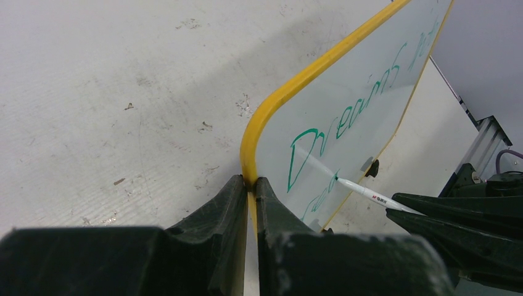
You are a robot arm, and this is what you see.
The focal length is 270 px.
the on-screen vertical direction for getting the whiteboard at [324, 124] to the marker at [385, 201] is down
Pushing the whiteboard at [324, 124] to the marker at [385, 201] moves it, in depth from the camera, farther
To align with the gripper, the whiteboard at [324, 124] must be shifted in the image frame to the left.
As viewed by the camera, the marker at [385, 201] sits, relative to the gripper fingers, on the right.
